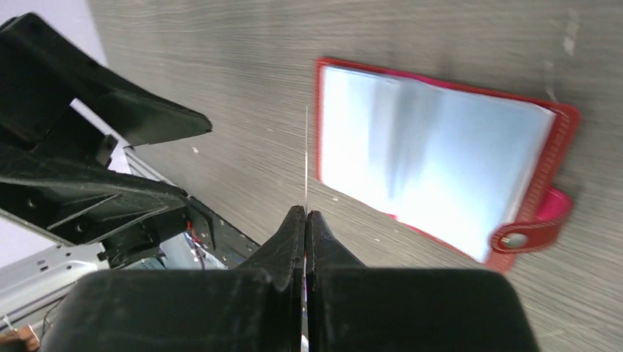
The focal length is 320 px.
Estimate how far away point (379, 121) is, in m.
0.205
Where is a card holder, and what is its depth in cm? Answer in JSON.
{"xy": [526, 232], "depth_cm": 14.4}
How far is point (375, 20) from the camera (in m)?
0.192
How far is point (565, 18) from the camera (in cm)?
13.3
